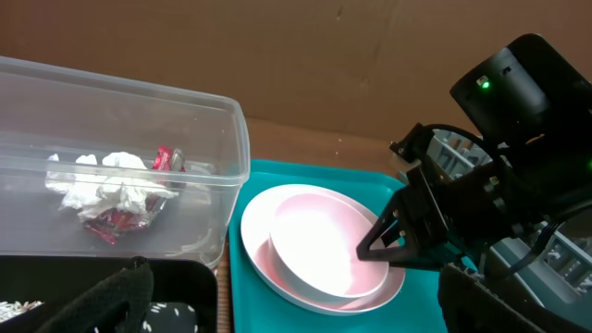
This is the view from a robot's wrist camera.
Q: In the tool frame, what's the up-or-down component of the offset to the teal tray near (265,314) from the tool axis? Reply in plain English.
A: Looks like 6.2 in down.
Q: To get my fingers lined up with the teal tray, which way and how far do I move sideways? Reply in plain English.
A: I'd say 1.0 in left.
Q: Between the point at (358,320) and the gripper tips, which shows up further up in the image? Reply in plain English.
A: The gripper tips are further up in the image.
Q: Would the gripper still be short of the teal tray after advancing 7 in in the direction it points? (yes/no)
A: no
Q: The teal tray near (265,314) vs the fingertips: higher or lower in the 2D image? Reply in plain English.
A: In the 2D image, the teal tray near (265,314) appears lower than the fingertips.
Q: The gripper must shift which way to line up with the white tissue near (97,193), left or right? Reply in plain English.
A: Confirmed: left.
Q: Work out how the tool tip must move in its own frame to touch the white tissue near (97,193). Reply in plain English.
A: It's 5.7 in left, 1.6 in down and 4.6 in forward in the gripper's frame.
